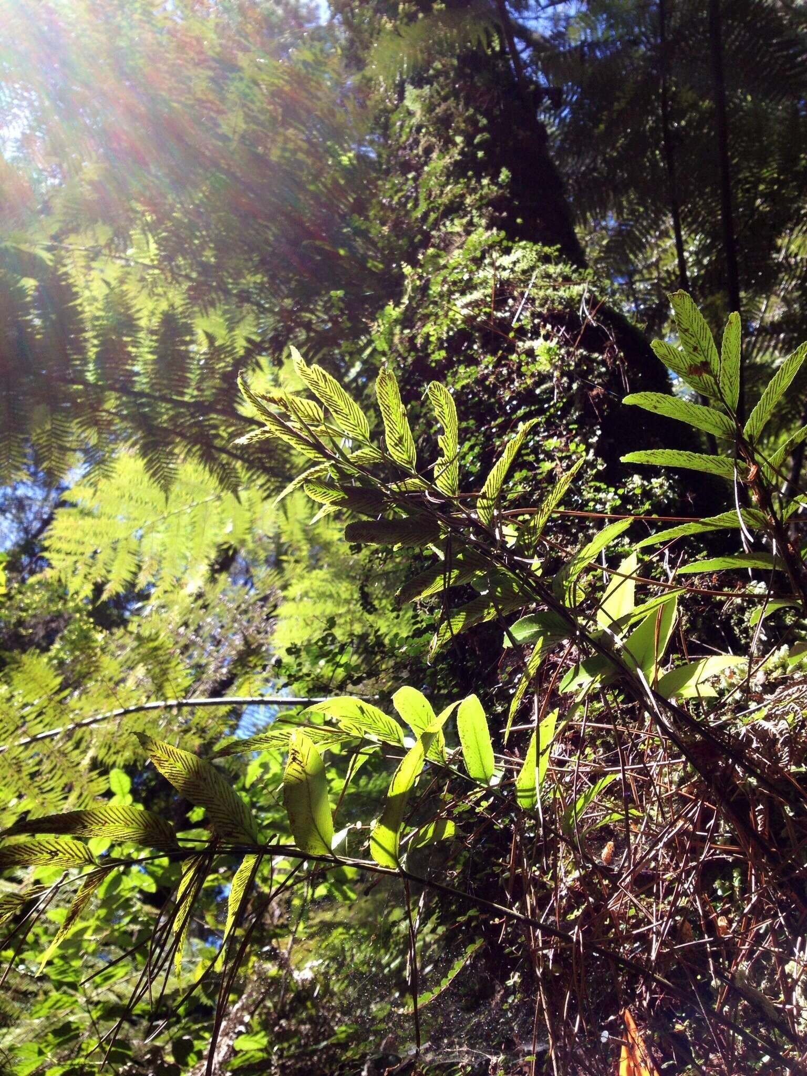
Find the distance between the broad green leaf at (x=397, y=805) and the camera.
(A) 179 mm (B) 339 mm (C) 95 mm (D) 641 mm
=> D
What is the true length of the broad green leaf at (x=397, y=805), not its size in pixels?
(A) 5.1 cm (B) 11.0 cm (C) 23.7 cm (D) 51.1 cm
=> B
